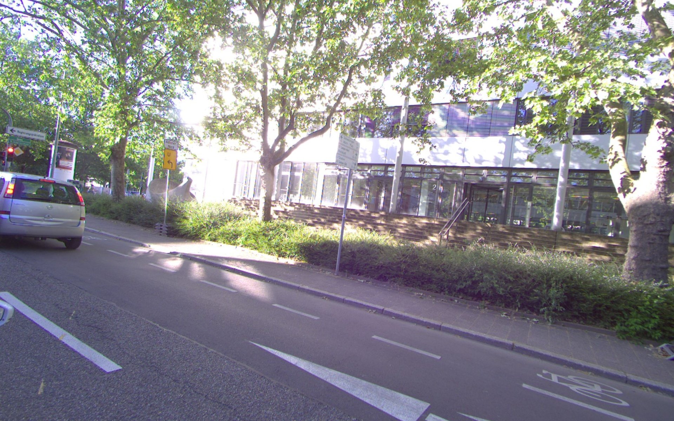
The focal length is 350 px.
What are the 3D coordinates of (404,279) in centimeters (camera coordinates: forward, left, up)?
(859, -165, -142)

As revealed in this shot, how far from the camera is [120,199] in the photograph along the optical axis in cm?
1722

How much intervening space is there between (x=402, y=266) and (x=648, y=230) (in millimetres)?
4896

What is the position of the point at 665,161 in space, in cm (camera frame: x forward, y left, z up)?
(658, -620, 107)

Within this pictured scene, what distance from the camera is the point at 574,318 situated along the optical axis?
6.77 m

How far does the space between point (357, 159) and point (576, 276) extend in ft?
18.2

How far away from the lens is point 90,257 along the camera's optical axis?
788cm

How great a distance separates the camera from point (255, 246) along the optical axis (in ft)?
36.7

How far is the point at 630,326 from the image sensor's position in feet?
20.5

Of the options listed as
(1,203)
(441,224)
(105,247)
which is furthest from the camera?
(441,224)

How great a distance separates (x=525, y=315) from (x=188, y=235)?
1098 centimetres

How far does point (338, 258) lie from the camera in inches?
366

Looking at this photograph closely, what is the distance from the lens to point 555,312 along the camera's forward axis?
6829mm

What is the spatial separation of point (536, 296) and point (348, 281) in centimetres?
416

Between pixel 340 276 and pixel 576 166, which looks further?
pixel 576 166

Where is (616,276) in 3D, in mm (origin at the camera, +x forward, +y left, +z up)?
(7137, -5720, -1135)

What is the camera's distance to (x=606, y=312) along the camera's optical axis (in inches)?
255

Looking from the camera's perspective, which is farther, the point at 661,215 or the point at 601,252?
the point at 601,252

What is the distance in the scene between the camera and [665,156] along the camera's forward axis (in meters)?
6.53

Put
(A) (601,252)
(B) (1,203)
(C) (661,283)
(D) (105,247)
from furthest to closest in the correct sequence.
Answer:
(A) (601,252)
(D) (105,247)
(B) (1,203)
(C) (661,283)

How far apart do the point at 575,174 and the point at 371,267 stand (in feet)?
61.7

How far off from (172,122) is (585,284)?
20086 mm

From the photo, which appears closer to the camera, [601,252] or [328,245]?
[328,245]
